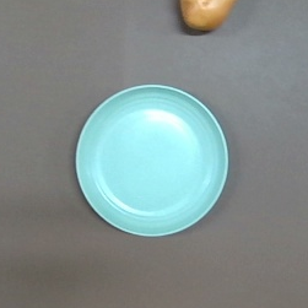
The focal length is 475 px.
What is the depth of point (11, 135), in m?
0.639
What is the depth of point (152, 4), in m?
0.613
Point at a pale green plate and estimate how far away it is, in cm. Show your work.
Pixel: (152, 158)
Opposite edges: (75, 160), (228, 160)
Apparent size = 228 - 75 = 153 px
Actual size: about 20.1 cm
Depth = focal length * actual size / apparent size = 475 * 20.1 / 153 = 62.4 cm
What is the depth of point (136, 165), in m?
0.637
